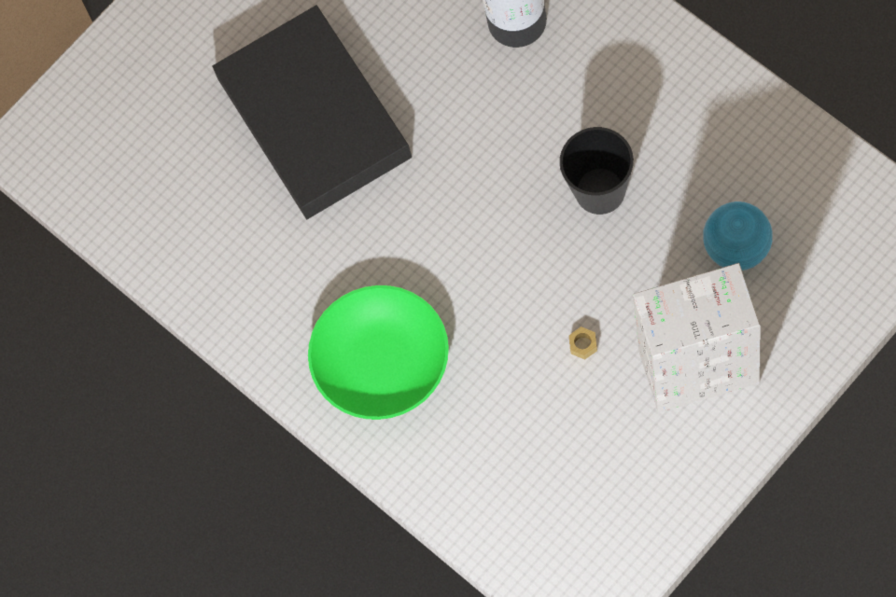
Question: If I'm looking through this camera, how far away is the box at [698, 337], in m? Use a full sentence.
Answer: The box at [698, 337] appears at a camera distance of 2.54 m.

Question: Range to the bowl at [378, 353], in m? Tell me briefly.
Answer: The bowl at [378, 353] is at a depth of 2.74 m.

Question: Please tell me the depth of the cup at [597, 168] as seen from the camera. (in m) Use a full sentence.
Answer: From the lens, the cup at [597, 168] is about 2.78 m away.

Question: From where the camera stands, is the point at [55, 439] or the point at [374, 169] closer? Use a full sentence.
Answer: Comparing the point at [55, 439] with the point at [374, 169], the nearer to the camera is the point at [374, 169].

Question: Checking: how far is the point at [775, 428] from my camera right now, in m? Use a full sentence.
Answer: From the look of it, the point at [775, 428] is 2.68 m from the camera.

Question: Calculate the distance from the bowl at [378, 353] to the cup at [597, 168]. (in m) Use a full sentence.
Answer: The bowl at [378, 353] and the cup at [597, 168] are 0.28 m apart.

